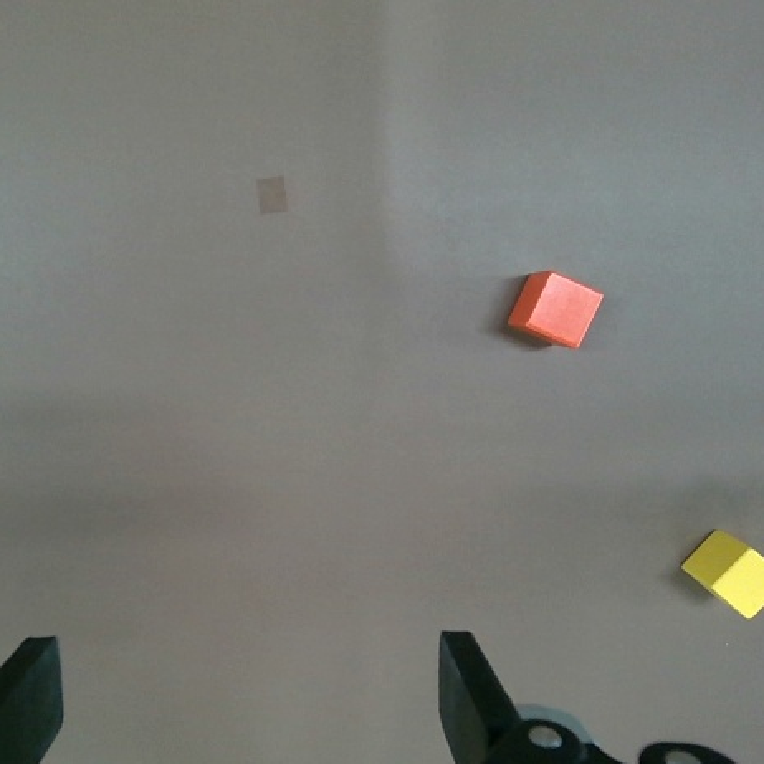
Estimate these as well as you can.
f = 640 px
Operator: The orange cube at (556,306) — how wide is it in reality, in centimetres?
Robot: 5.9 cm
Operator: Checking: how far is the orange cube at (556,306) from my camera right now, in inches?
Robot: 20.4 in
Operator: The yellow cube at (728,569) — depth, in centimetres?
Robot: 55.6 cm
